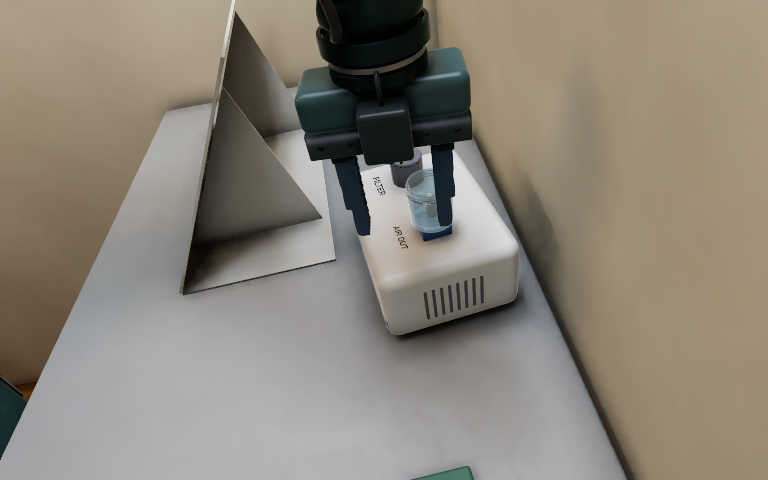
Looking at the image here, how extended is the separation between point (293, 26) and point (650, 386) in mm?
839

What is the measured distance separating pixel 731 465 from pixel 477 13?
537mm

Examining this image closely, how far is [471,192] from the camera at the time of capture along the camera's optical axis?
514 millimetres

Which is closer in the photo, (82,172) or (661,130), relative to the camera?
(661,130)

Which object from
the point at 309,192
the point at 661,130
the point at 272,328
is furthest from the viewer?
the point at 309,192

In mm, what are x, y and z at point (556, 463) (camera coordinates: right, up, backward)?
(138, -179, -392)

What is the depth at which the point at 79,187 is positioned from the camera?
1094 millimetres

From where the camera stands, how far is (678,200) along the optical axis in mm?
253

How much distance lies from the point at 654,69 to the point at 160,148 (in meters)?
0.823

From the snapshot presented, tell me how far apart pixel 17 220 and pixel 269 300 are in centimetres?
92.4

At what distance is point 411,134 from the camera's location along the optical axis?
30.2 cm

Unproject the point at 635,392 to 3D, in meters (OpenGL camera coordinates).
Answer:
(0.178, -0.108, -0.346)

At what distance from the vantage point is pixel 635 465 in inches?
14.53

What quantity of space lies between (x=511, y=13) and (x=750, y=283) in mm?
355

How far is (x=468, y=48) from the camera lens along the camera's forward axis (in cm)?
69.5

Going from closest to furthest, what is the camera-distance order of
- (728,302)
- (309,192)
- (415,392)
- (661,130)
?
(728,302) < (661,130) < (415,392) < (309,192)

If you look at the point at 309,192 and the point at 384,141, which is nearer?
the point at 384,141

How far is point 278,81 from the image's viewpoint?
780 millimetres

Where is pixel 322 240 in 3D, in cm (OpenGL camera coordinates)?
(-7.8, -0.1, -62.4)

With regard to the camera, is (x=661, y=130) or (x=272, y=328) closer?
(x=661, y=130)

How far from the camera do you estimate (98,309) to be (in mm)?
598

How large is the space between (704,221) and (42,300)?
1534 millimetres

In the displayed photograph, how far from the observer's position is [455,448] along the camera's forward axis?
1.353ft
